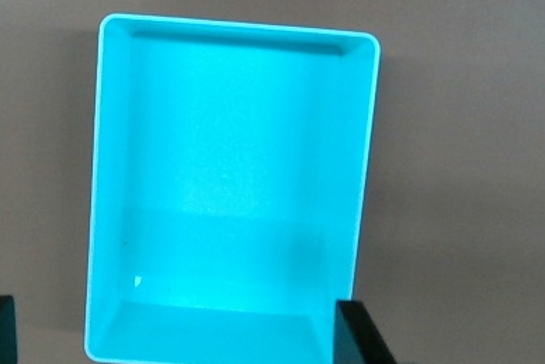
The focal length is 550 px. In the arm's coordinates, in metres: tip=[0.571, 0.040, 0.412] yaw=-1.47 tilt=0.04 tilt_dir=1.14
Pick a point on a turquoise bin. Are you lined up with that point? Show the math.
Turquoise bin: at (232, 131)
Going straight down, the gripper lands at: (215, 131)
Gap right in the picture ≈ 0.018 m
Gap up in the picture ≈ 0.000 m
Picture right, in the arm's axes = (cos(yaw), sin(yaw)) = (cos(-1.47), sin(-1.47)) = (0.101, -0.995)
Picture up, in the arm's axes = (-sin(yaw), cos(yaw)) = (0.995, 0.101)
Move = gap right * picture right + gap up * picture up = 0.018 * (0.101, -0.995) + 0.000 * (0.995, 0.101) = (0.002, -0.018) m
Target = tip + move = (0.571, 0.040) + (0.002, -0.018) = (0.573, 0.022) m
Length of the move = sqrt(0.002^2 + (-0.018)^2) = 0.018 m
Lined up (within 0.02 m)? 0.018 < 0.02, so yes
